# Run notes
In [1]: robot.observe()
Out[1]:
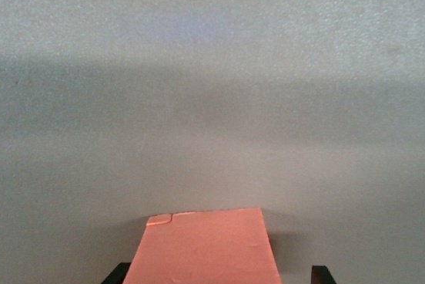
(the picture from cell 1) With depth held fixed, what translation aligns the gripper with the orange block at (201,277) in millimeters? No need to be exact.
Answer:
5 mm left; 26 mm up
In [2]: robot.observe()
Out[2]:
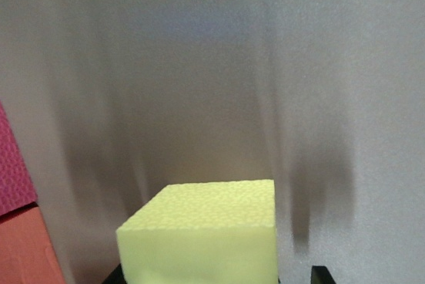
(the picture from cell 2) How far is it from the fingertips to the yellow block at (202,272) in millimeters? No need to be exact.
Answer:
58 mm
